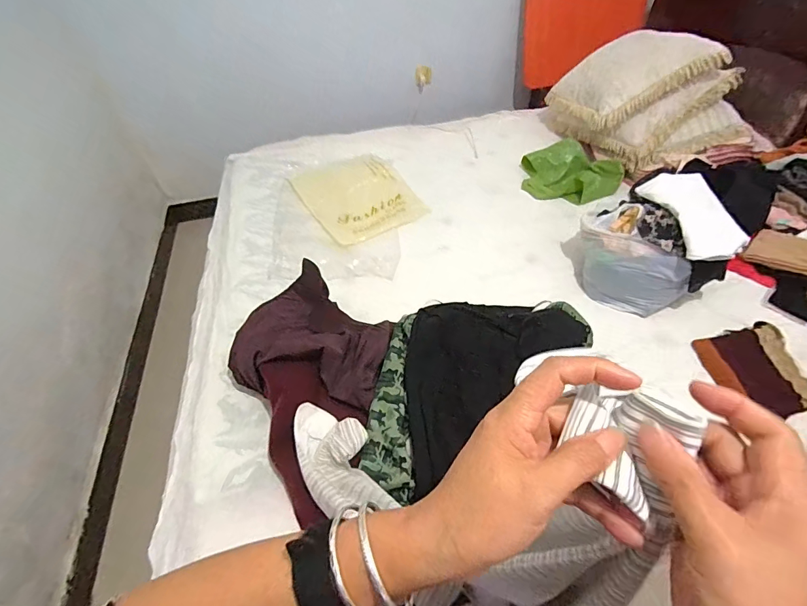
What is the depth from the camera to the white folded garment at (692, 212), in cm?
101.5
